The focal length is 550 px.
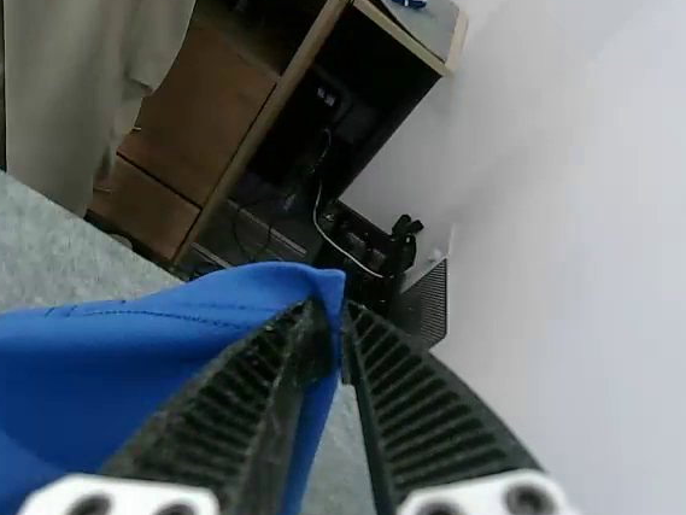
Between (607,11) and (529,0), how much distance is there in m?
0.185

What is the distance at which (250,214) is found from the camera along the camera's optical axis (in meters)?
1.626

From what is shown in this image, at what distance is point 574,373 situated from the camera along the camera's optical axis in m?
0.825

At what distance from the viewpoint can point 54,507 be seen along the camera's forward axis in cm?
7.6

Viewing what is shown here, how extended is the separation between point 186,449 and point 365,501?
424mm

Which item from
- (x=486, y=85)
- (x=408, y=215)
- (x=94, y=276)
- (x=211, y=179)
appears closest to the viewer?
(x=94, y=276)

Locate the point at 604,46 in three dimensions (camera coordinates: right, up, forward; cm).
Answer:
(61.7, 49.8, 128.9)

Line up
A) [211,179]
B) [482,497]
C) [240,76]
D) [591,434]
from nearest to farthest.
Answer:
[482,497] → [591,434] → [240,76] → [211,179]

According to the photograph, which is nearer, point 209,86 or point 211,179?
point 209,86

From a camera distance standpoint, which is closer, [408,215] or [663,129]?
[663,129]

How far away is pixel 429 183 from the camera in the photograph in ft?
5.510

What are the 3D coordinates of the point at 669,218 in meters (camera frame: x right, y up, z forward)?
(0.492, 0.058, 0.824)

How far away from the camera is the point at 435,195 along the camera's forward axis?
5.486 feet

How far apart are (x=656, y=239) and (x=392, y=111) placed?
0.787 metres

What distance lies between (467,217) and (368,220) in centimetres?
48.0

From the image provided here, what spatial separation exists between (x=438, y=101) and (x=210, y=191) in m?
0.703

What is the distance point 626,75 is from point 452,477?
126.2 cm

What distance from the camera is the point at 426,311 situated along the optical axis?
1348 millimetres

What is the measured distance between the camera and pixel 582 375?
807 mm

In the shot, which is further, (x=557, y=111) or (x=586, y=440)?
(x=557, y=111)

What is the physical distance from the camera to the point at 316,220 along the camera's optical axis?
168.7 cm

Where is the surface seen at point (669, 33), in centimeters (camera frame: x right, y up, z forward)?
(64.2, 44.1, 106.9)

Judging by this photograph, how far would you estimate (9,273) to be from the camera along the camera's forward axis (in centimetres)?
42.5
